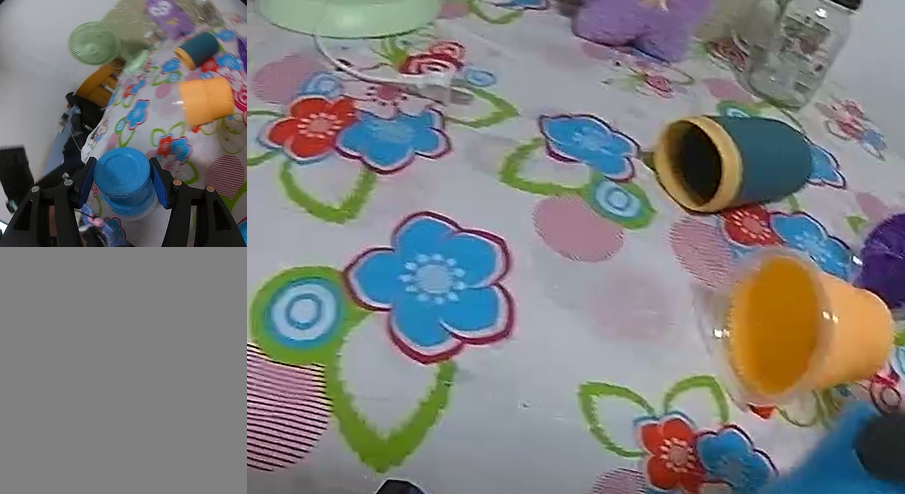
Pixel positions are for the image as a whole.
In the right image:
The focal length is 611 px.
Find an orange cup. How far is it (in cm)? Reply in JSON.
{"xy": [805, 338], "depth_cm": 29.3}
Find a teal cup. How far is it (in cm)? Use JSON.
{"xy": [730, 165], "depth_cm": 37.0}
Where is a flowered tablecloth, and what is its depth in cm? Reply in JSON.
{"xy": [423, 378], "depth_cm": 24.4}
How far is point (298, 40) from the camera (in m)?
0.376
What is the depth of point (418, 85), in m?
0.372
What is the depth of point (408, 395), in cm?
23.6
